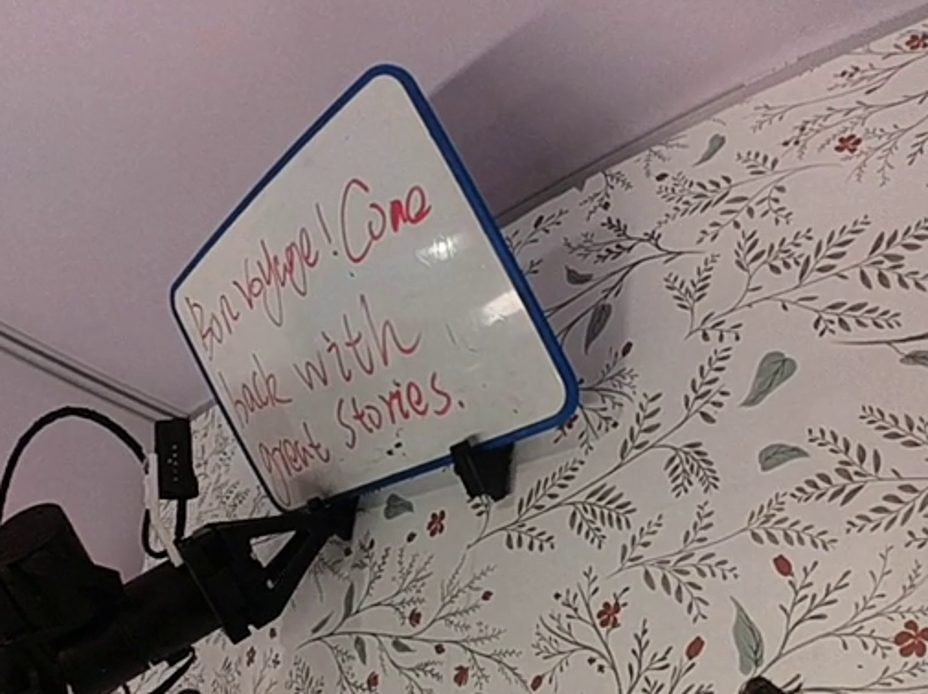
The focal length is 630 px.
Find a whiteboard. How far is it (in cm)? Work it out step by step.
Location: (364, 327)
Edge pixels: (277, 165), (438, 467)
Span in the image = √((438 - 277)² + (467 - 165)²) = 342 px
Real span ≈ 20.8 cm
Distance from the camera = focal length · real span / span in the image = 630 · 20.8 / 342 = 38.3 cm
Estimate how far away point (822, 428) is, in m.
0.235
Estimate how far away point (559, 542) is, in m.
0.313
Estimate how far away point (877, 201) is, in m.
0.249
